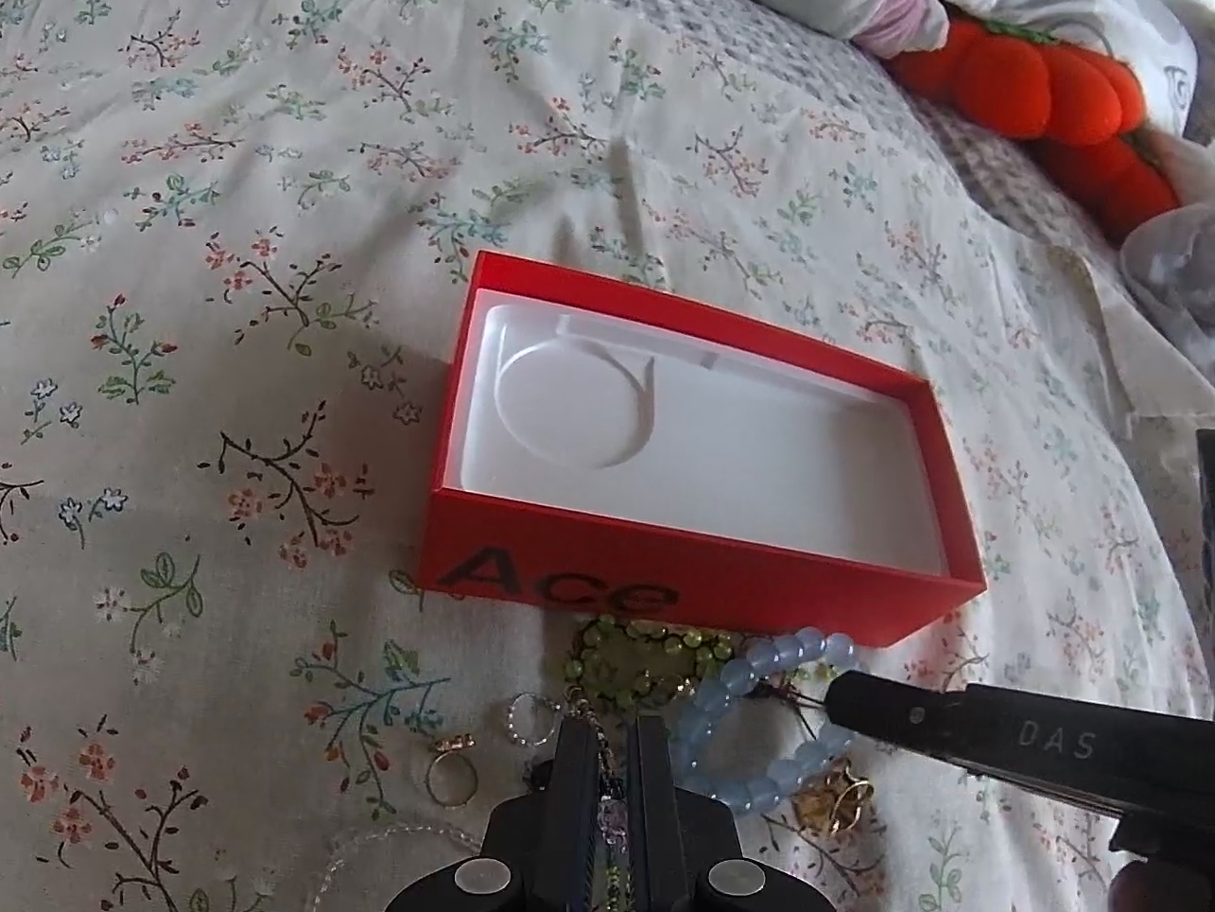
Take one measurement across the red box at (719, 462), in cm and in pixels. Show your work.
Real size ≈ 10.9 cm
Edge pixels: (693, 625), (744, 316)
Apparent size = sqrt((744 - 693)^2 + (625 - 316)^2) = 313 px
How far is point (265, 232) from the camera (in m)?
0.238
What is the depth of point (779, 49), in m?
0.479
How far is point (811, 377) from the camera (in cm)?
24.9
